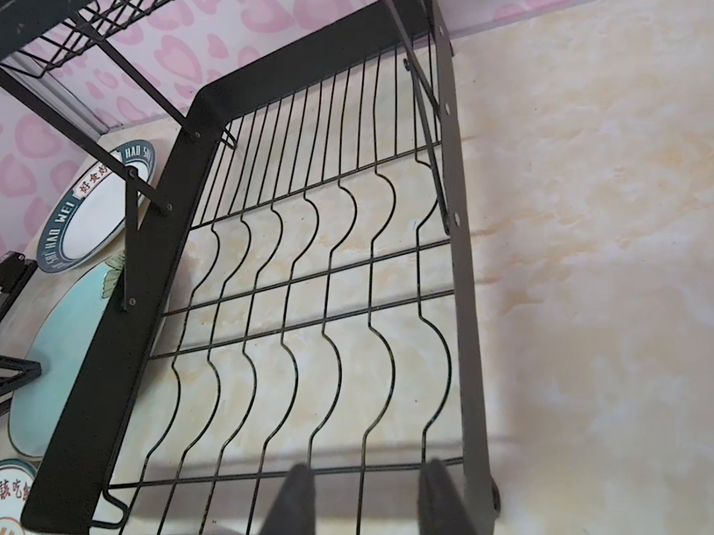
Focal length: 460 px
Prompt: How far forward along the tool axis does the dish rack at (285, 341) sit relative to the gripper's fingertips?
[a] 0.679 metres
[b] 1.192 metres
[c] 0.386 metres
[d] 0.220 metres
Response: d

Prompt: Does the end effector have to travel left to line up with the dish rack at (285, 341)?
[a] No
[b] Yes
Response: b

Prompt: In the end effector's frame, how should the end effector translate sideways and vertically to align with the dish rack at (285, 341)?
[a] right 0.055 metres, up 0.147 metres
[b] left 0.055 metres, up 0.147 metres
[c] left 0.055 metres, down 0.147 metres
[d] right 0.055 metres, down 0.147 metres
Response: c

